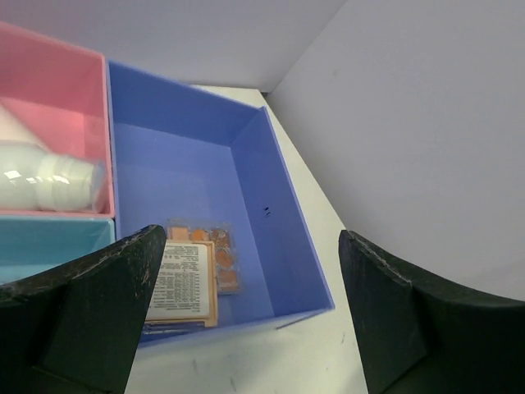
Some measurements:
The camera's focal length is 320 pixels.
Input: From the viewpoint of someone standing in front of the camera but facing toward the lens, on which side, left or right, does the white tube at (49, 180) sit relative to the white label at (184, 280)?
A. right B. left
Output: A
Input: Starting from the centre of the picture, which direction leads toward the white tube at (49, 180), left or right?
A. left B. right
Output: A
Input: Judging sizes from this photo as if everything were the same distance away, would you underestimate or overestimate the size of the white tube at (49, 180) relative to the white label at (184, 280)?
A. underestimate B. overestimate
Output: B
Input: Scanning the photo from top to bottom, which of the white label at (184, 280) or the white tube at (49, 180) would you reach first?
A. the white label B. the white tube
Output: B
